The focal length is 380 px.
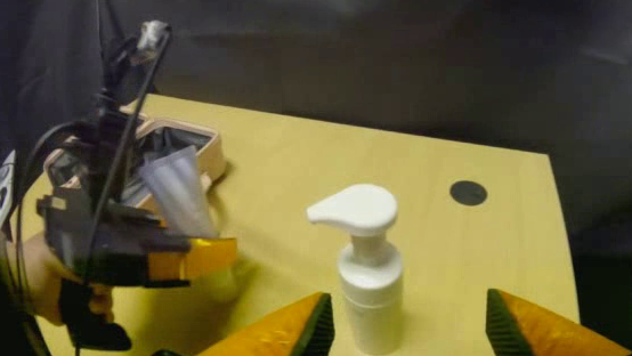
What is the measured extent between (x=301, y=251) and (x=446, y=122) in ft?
1.310

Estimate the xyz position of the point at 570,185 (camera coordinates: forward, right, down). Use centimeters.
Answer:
(61.9, 50.0, 2.0)

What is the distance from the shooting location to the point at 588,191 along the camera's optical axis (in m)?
0.609

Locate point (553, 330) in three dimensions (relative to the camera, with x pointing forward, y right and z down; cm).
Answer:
(10.0, 7.7, 6.2)

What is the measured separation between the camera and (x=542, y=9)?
1.493 ft

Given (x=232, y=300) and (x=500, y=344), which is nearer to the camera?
(x=500, y=344)

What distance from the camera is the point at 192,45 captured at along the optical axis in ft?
2.571

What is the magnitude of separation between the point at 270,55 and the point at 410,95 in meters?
0.294

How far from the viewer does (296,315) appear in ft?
0.458

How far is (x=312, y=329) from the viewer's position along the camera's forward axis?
12.8 centimetres

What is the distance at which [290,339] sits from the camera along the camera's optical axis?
0.399 feet

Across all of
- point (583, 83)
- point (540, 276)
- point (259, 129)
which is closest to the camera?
point (540, 276)

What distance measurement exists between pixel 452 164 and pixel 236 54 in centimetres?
51.0

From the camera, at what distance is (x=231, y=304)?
384mm

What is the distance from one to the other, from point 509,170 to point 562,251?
0.194 metres

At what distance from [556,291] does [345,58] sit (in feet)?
1.819

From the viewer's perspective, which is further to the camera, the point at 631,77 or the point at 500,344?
the point at 631,77

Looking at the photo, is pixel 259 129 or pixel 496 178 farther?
pixel 259 129

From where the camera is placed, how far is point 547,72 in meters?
0.514

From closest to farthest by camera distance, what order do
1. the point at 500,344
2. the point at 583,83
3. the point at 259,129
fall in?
the point at 500,344, the point at 583,83, the point at 259,129

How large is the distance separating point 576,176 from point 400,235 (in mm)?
438

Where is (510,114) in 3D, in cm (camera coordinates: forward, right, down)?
(59.0, 34.0, -12.9)

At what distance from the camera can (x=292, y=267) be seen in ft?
1.378
